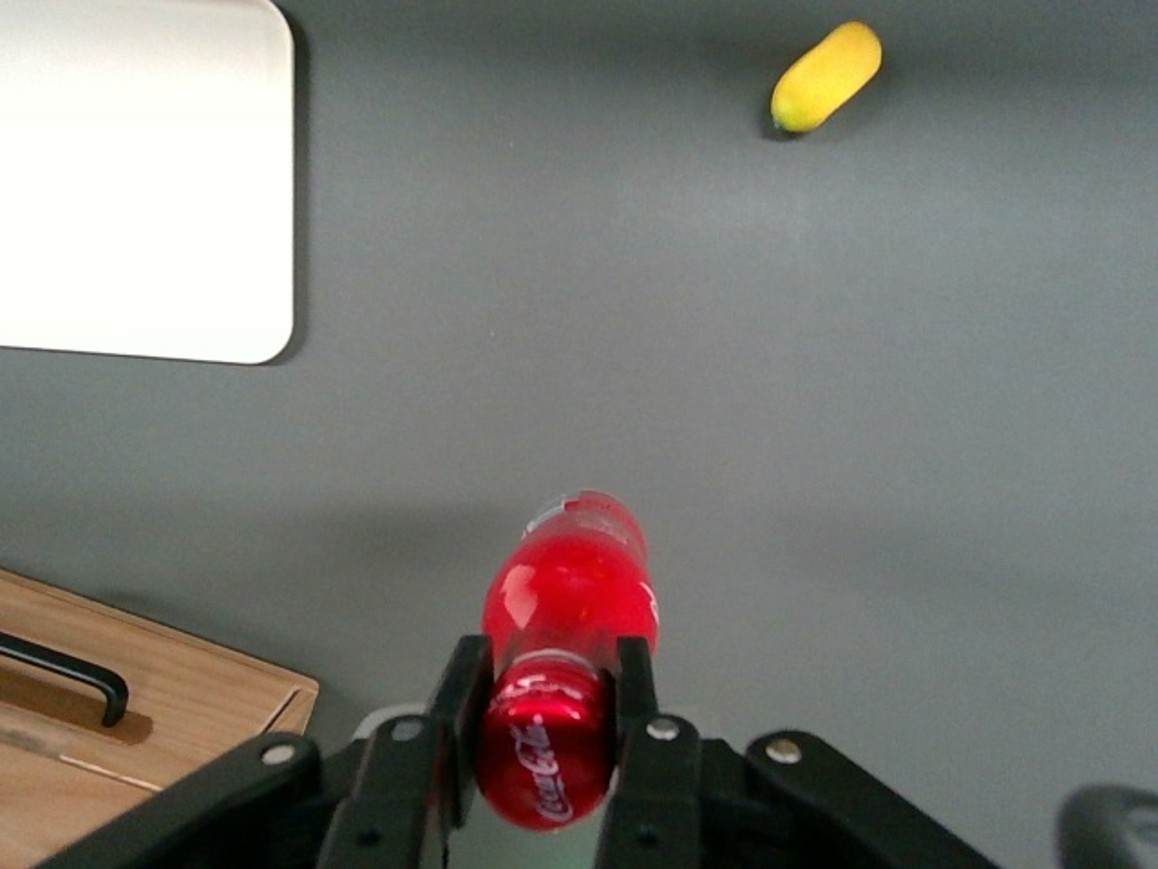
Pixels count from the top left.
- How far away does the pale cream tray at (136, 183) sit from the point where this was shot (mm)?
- 523 millimeters
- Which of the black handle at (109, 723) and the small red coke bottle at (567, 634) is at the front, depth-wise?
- the small red coke bottle
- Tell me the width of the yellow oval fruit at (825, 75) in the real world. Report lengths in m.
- 0.045 meters
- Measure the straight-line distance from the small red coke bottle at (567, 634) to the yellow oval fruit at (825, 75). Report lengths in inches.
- 18.4 inches
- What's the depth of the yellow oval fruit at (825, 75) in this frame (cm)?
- 47.6 centimeters
